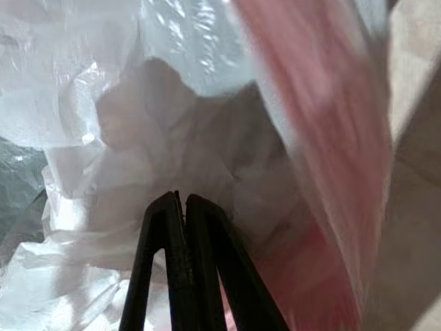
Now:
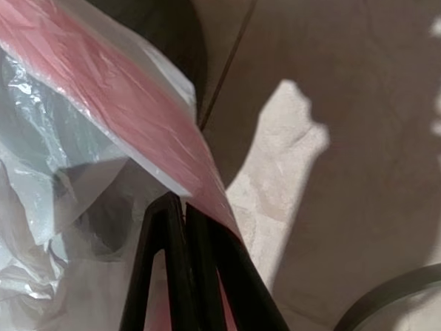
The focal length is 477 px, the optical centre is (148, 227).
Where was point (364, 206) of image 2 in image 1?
out of view
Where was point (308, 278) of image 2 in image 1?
out of view
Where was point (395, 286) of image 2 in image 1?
out of view
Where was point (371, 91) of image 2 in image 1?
out of view
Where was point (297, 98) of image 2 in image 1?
out of view
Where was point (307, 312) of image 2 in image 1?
out of view
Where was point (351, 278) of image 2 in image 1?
out of view
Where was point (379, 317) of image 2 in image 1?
out of view
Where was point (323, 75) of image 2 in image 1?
out of view
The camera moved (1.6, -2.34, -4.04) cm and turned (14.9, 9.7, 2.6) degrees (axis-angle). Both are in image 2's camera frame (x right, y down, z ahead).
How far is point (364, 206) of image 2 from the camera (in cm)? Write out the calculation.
In image 1: out of view, so can't triangulate
Depth: about 37.8 cm
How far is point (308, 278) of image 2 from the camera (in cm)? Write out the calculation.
In image 1: out of view, so can't triangulate
Depth: about 42.6 cm
